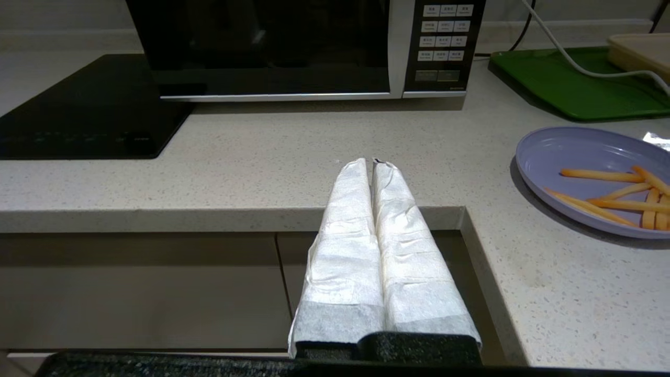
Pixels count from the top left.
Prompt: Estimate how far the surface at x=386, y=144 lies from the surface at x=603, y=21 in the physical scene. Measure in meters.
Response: 0.757

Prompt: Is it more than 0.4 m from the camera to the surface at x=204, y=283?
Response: Yes

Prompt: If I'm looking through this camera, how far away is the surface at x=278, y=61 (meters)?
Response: 0.498

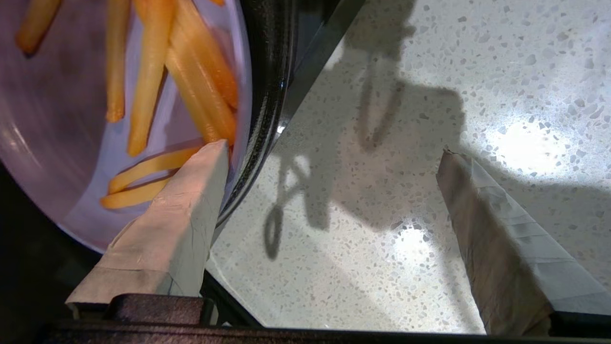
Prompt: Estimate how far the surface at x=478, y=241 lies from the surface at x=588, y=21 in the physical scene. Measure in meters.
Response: 0.127

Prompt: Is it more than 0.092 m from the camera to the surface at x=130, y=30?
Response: Yes

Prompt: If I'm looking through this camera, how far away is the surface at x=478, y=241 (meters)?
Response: 0.096

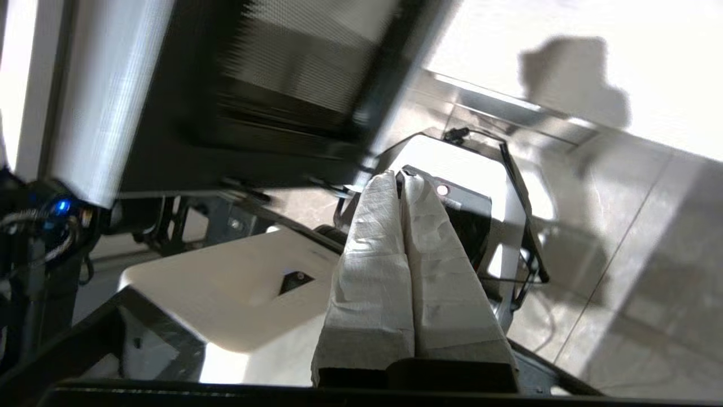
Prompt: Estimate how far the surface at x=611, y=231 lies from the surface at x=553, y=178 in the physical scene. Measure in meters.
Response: 0.209

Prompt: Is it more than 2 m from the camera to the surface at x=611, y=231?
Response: No

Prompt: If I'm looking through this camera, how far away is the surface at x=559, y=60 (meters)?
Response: 0.326

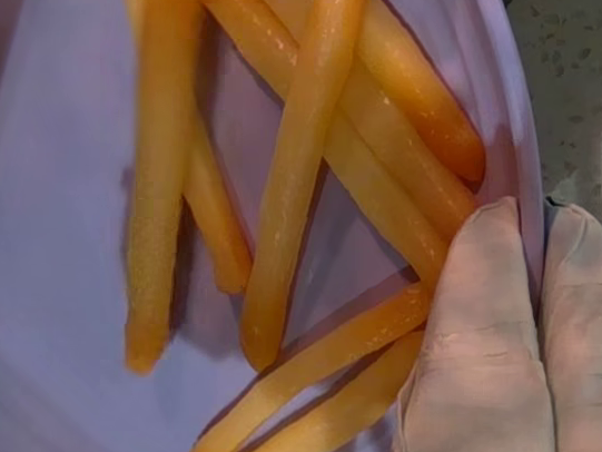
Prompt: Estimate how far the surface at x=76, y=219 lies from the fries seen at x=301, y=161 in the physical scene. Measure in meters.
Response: 0.080

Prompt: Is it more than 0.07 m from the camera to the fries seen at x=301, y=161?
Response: Yes

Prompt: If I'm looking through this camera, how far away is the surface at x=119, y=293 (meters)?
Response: 0.198

